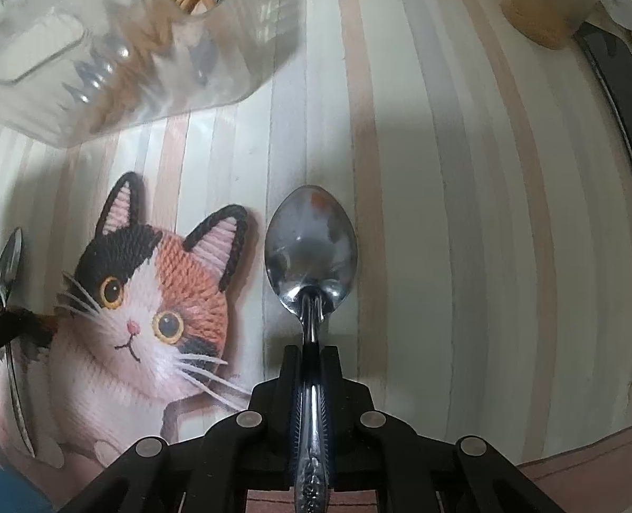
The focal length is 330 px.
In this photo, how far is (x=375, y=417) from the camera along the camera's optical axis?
0.074 metres

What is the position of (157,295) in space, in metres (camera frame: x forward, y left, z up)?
(0.139, 0.074, -0.018)

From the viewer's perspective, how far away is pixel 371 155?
0.462ft

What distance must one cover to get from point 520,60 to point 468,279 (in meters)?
0.147

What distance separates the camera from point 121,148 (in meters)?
0.154

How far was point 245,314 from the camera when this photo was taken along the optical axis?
5.29 inches

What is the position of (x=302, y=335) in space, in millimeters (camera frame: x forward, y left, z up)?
(131, 6, -32)

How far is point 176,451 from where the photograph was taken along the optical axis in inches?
2.51

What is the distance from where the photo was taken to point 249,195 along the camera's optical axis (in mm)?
142

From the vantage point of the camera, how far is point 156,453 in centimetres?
5.8

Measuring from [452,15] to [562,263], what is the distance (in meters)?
0.164

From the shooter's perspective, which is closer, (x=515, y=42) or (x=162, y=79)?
(x=162, y=79)

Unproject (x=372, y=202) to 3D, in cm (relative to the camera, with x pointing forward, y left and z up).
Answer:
(13.7, -2.4, 2.3)

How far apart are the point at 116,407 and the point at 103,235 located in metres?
0.092

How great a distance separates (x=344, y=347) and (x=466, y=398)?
60 mm

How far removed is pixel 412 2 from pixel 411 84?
78 millimetres

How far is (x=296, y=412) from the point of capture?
80 mm

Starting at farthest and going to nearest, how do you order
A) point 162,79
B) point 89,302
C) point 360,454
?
point 89,302 → point 162,79 → point 360,454

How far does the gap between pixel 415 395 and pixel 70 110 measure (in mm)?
220

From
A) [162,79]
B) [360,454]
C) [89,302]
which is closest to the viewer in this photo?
[360,454]

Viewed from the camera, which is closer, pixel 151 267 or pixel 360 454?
pixel 360 454

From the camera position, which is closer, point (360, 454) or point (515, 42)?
point (360, 454)

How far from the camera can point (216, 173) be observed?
0.478ft
